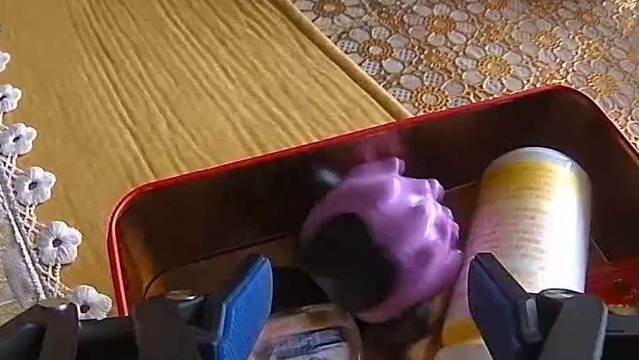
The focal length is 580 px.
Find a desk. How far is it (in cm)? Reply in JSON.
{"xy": [532, 13], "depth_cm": 36.3}
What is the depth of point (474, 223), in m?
0.199
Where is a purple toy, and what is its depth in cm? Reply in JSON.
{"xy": [392, 231], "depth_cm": 17.0}
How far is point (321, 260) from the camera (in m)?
0.177
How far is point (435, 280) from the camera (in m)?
0.174
